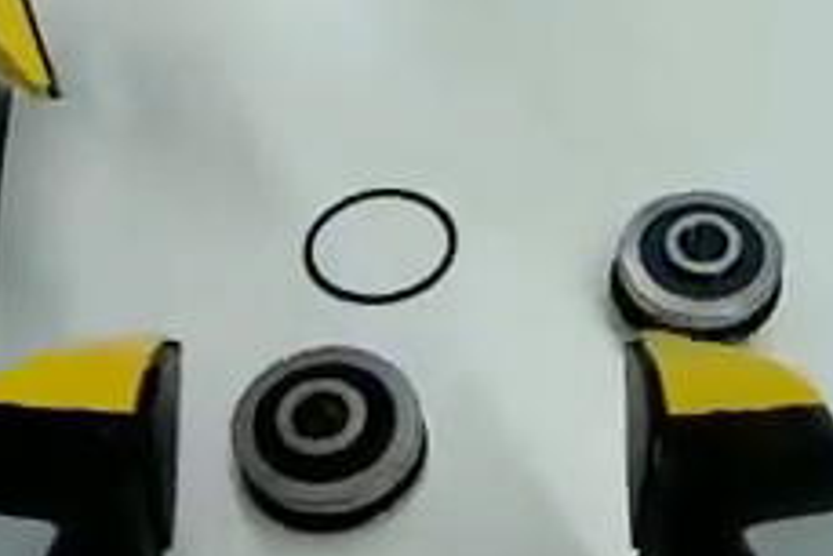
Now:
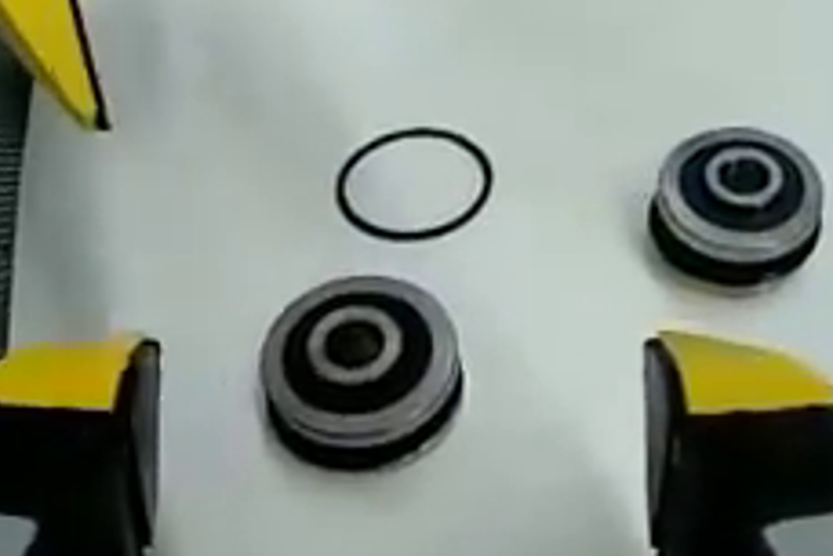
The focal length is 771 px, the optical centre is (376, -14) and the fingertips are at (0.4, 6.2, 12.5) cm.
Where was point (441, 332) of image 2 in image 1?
[405, 403]
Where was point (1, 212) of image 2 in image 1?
out of view
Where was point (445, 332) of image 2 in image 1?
[409, 402]
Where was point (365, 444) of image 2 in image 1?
[334, 510]
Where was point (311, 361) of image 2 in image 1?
[279, 433]
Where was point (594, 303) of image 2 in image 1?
[557, 365]
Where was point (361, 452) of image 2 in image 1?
[331, 517]
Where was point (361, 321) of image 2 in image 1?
[327, 393]
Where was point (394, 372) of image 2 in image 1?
[359, 443]
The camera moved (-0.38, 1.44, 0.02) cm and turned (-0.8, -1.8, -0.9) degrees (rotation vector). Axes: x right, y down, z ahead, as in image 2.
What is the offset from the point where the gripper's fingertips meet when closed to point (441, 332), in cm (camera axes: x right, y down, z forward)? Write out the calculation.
Match in image 1: (405, 403)
Lens distortion: too large to triangulate
Estimated depth: about 14.6 cm
Right of the camera: about 1.3 cm
Down from the camera: about 7.1 cm
Offset = (right, down, depth) - fingertips = (1.3, 7.1, 14.6) - (0.4, 6.2, 12.5) = (0.9, 0.9, 2.1) cm
Between the fingers? no
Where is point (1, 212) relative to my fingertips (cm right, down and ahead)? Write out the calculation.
Match in image 1: out of view, so can't triangulate
Estimated depth: about 24.6 cm
Right of the camera: about -13.5 cm
Down from the camera: about 8.2 cm
Offset = (right, down, depth) - fingertips = (-13.5, 8.2, 24.6) - (0.4, 6.2, 12.5) = (-13.9, 2.0, 12.1) cm
Between the fingers? no
